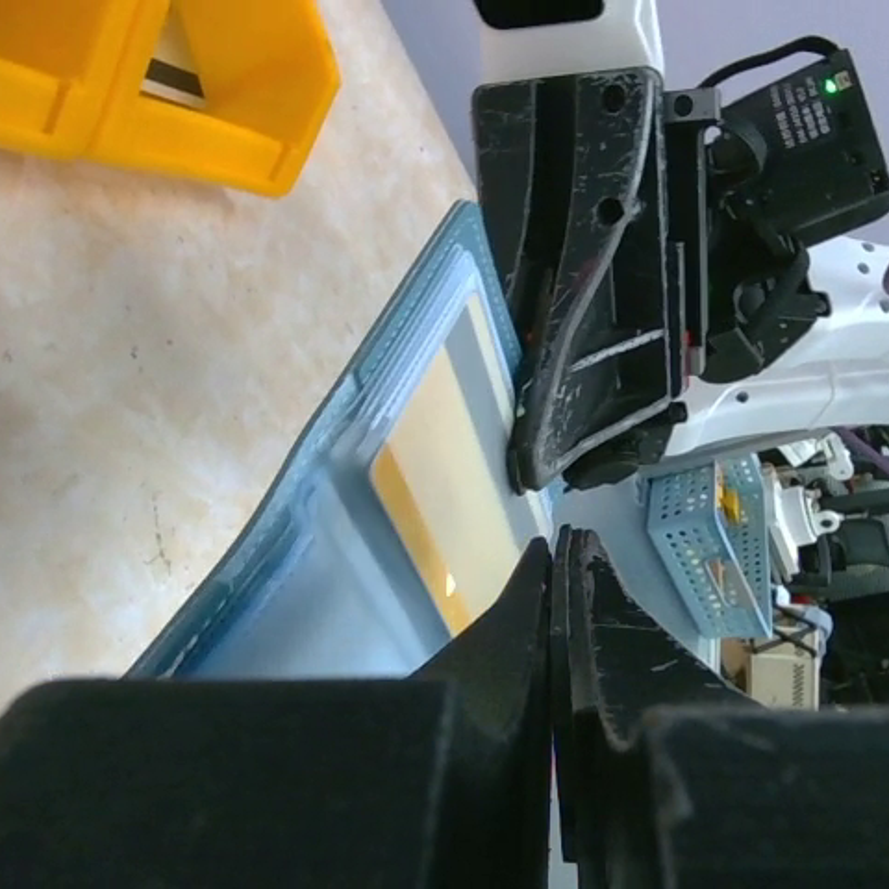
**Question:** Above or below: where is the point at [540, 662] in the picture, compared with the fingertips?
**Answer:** below

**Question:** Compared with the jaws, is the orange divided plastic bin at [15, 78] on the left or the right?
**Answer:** left

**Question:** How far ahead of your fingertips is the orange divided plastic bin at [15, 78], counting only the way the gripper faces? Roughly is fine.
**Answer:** 18 cm

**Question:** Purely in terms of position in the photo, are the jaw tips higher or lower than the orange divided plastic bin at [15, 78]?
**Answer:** lower

